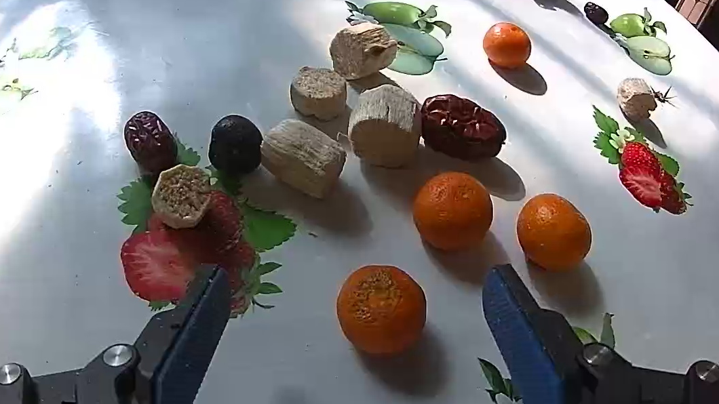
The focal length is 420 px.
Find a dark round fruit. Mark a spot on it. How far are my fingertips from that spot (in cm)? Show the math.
Where the fingertips would meet: pixel (357, 266), depth ≈ 13.1 cm
Dark round fruit: pixel (237, 139), depth ≈ 17.2 cm
Forward = object depth - fingertip depth = 17.2 - 13.1 = 4.1 cm
Right of the fingertips ≈ -5.1 cm
Down from the fingertips ≈ -4.2 cm
Total distance = √(forward² + right² + down²) = √(4.1² + (-5.1)² + (-4.2)²) = 7.8 cm
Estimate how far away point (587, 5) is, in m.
0.36
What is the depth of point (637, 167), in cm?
22.7
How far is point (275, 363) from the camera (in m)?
0.13
